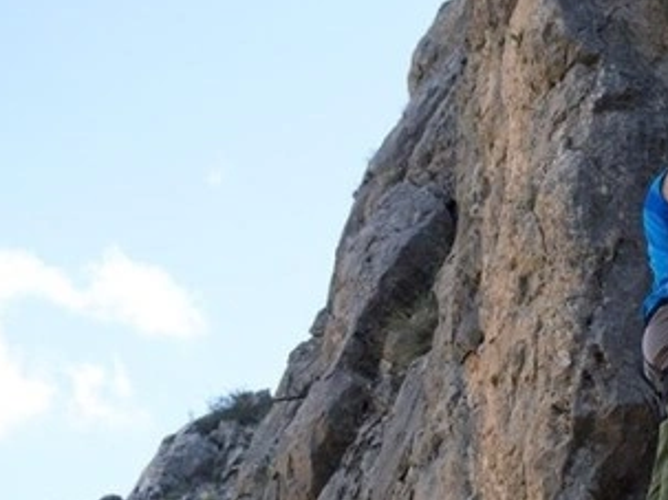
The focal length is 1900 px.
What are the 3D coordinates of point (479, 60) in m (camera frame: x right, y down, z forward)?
(1.18, -1.54, 15.44)

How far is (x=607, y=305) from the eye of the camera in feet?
37.3

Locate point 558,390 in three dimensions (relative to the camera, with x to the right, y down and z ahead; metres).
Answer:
(1.33, 0.84, 11.22)

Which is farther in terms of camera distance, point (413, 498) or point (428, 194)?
point (428, 194)

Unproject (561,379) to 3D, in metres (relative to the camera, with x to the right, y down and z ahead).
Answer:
(1.35, 0.77, 11.25)

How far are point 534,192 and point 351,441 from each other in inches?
209

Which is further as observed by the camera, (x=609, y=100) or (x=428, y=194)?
(x=428, y=194)

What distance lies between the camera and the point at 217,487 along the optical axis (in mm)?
33799

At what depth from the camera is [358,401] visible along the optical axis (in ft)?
57.1

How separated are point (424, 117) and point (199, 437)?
17.5 meters

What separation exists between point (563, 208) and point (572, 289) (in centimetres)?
65

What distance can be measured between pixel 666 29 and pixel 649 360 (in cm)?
495

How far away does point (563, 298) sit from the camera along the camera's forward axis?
11612mm

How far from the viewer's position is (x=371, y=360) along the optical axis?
690 inches

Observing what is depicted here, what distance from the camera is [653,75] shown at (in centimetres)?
1286

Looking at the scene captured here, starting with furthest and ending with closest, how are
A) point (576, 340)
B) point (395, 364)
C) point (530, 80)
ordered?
point (395, 364) → point (530, 80) → point (576, 340)

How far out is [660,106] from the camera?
12583mm

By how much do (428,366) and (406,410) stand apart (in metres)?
0.81

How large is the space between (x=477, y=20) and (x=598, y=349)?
5.05m

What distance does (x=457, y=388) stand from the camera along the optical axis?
13.5m

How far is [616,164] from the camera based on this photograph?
12.1 m

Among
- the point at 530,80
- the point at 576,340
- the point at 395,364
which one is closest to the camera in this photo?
the point at 576,340
